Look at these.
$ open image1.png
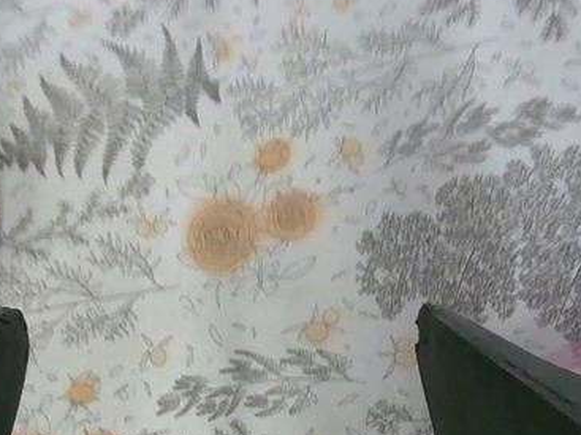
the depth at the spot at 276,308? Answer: 14.8 inches
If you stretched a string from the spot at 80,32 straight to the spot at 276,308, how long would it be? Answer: 9.2 inches
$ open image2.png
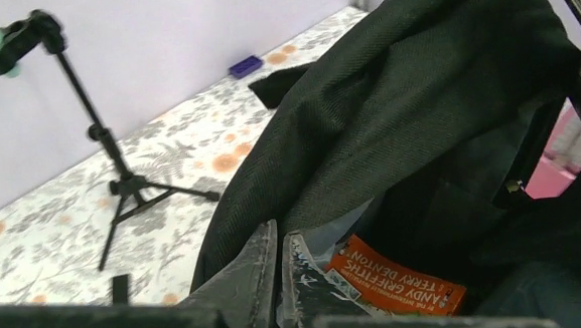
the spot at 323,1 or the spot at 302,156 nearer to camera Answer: the spot at 302,156
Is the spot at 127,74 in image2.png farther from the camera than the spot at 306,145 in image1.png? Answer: yep
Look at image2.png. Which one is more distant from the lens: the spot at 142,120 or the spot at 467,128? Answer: the spot at 142,120
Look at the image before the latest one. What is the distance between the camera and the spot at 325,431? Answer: 13.9 inches
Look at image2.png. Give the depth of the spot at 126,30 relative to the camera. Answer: 25.8 inches
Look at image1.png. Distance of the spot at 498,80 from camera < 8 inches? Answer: nope
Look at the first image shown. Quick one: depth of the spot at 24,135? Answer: 17.1 inches
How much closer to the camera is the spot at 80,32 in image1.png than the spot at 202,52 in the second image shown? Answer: 12.9 inches
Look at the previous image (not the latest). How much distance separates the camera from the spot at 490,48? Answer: 16.0 inches
